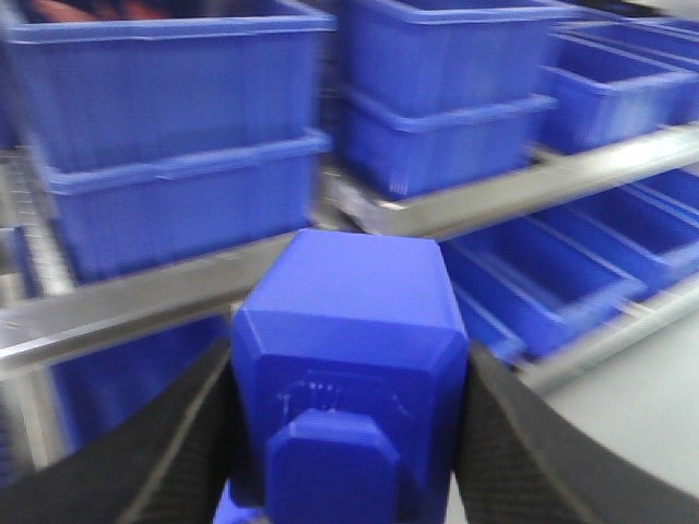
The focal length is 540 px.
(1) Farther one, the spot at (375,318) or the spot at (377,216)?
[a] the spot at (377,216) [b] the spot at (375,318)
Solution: a
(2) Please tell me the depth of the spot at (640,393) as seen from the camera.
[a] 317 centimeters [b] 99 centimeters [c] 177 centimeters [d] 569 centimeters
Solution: c
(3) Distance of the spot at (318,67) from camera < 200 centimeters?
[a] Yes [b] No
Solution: a
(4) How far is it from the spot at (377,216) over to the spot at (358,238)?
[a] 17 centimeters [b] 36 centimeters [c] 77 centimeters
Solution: c
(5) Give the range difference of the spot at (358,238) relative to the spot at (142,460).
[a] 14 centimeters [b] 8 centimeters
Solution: b
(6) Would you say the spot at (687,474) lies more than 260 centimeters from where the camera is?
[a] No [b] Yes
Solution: a
